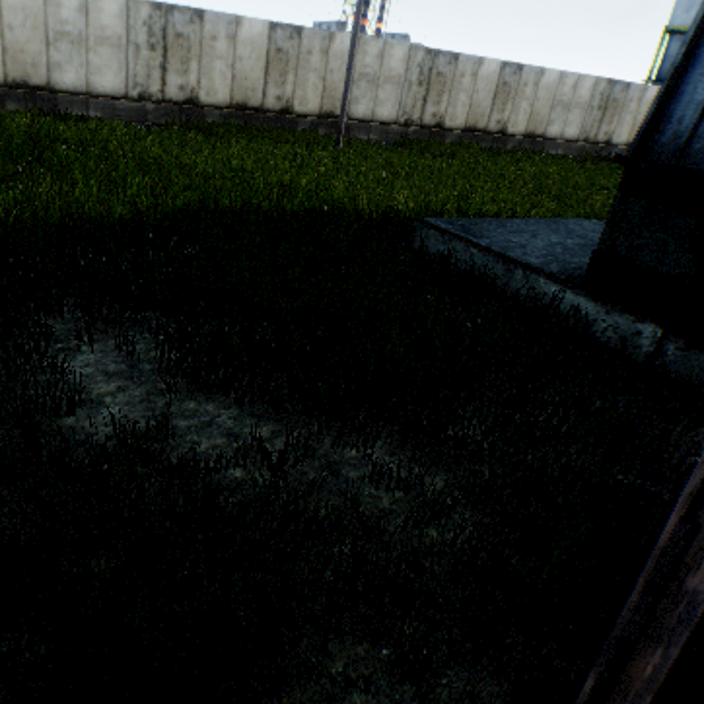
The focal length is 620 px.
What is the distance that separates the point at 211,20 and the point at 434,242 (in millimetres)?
15024

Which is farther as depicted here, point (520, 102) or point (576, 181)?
point (520, 102)

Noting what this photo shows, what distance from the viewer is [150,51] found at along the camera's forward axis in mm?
19625

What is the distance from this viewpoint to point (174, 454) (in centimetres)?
448

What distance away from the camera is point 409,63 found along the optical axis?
82.1ft

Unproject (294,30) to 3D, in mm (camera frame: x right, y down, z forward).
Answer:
(-2119, -11329, 21931)

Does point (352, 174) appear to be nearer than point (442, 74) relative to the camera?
Yes

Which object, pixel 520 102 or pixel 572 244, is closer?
pixel 572 244

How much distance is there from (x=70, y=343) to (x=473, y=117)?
83.9 feet

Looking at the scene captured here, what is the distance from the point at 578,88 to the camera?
30.5 m

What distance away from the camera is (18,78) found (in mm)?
17897

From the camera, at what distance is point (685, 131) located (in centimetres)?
729

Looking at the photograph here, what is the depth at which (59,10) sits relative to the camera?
17.8 m

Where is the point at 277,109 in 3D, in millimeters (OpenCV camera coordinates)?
(-2853, -8914, 22824)

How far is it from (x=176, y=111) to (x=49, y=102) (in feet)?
13.4

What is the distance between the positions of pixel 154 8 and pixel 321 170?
9.38 meters

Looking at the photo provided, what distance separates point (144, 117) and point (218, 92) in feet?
9.13

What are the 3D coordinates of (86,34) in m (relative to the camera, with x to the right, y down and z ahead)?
(-8.20, -9.77, 18.42)

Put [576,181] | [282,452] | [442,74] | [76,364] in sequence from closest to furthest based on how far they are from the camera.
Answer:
[282,452] < [76,364] < [576,181] < [442,74]

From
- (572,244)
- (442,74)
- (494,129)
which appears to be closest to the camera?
(572,244)

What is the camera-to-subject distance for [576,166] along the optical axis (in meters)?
25.9

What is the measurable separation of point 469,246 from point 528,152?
20.9 metres

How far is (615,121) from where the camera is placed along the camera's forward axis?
108 feet
